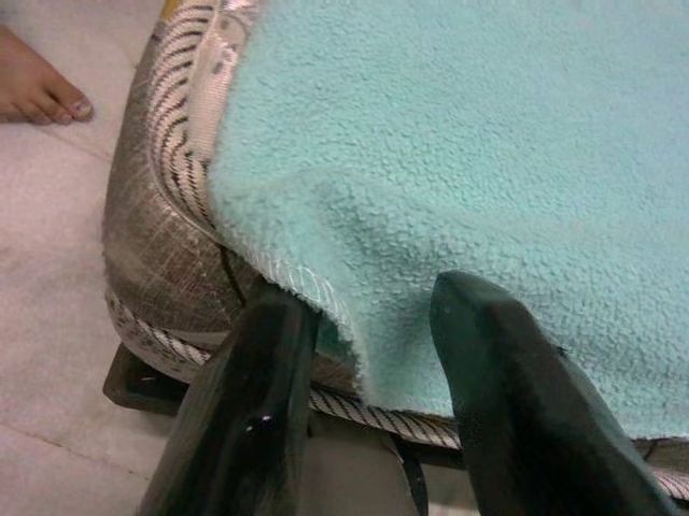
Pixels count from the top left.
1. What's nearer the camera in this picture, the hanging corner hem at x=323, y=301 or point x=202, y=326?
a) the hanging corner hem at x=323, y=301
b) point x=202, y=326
a
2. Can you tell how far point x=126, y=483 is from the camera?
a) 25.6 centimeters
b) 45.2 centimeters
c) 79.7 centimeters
b
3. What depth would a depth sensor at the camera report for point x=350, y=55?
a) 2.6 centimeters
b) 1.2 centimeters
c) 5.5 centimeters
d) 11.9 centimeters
d
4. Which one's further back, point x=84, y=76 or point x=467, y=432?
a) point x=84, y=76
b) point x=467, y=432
a
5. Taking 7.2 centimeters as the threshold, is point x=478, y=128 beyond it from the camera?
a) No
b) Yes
b
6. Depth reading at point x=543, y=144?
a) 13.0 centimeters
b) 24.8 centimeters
a
